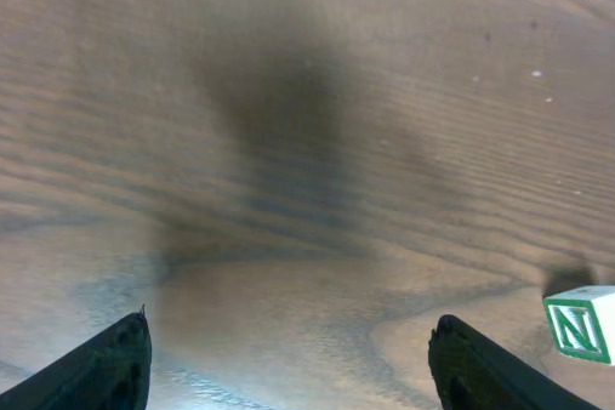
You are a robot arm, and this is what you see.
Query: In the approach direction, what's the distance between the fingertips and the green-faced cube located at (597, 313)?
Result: around 2.6in
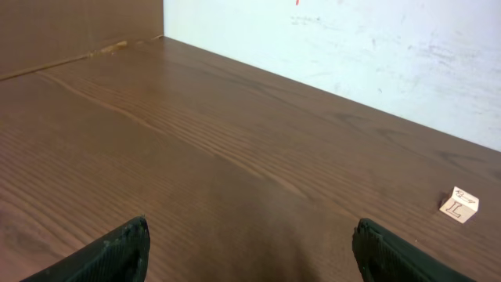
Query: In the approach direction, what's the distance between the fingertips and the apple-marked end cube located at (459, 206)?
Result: around 7.3in
